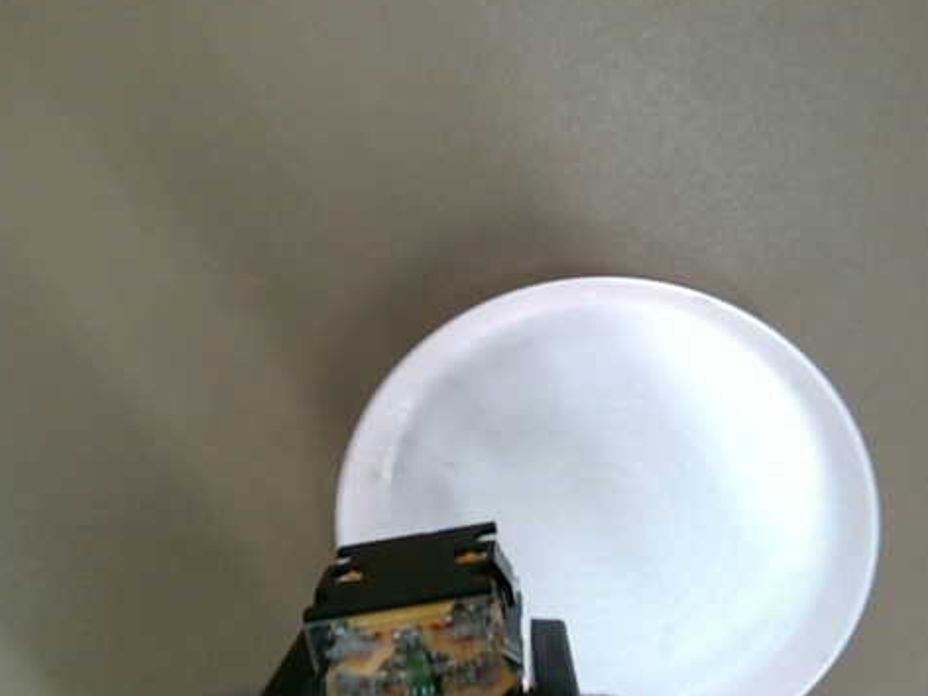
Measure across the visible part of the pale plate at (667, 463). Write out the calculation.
Actual size ≈ 17.8 cm
Edges: (413, 350), (856, 620)
Apparent size = √((856 − 413)² + (620 − 350)²) = 519 px
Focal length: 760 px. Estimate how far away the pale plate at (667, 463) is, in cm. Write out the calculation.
Depth = focal length × actual size ÷ apparent size = 760 × 17.8 ÷ 519 = 26.1 cm
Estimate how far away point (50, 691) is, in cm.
31.7
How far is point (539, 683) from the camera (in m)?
0.130
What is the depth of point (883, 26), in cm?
23.4
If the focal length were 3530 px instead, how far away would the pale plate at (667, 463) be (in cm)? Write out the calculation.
Depth = focal length × actual size ÷ apparent size = 3530 × 17.8 ÷ 519 = 121.1 cm
